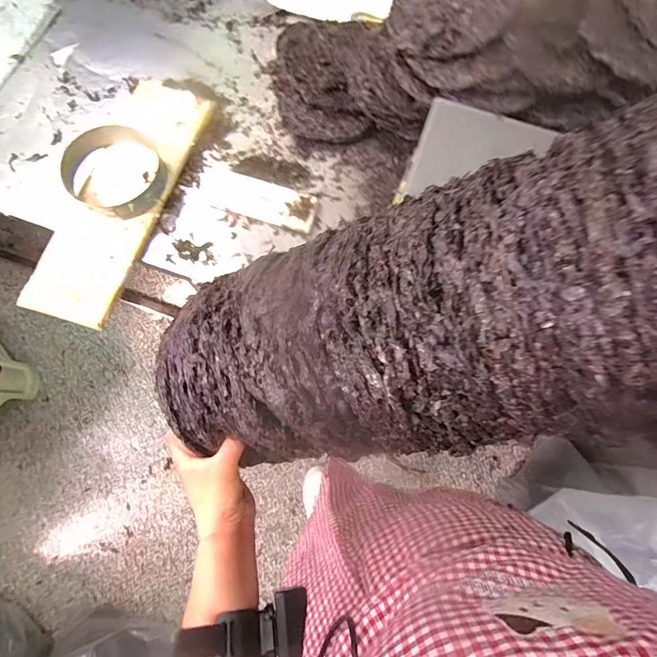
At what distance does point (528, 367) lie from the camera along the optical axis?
0.22m

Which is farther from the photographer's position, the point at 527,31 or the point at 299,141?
the point at 299,141

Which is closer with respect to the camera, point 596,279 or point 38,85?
point 596,279

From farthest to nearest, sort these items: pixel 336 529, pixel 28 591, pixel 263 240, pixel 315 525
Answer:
pixel 28 591 → pixel 263 240 → pixel 315 525 → pixel 336 529

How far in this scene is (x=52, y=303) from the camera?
67.6 cm

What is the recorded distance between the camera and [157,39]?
33.78 inches

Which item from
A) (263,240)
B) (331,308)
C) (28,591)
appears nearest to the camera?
(331,308)

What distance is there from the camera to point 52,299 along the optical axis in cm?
67.8

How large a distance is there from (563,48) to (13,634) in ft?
5.52

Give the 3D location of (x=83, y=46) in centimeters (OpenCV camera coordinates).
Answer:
(-52.0, -60.0, 85.1)

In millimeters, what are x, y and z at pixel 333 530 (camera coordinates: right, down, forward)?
(6, 263, 519)

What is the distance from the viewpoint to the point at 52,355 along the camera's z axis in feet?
4.33

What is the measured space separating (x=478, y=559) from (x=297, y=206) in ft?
2.02

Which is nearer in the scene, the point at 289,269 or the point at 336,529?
the point at 289,269

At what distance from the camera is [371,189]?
0.79 meters

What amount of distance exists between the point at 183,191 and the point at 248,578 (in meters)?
0.67

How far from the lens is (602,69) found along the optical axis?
0.59m

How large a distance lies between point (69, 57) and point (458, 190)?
0.99 m

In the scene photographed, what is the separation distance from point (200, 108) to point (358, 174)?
0.35 meters

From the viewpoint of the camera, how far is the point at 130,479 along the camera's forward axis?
122.1 cm

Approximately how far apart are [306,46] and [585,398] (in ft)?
2.74

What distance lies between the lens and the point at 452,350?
0.24m

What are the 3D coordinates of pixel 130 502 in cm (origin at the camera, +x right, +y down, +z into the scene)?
(-59.3, 52.0, 119.9)
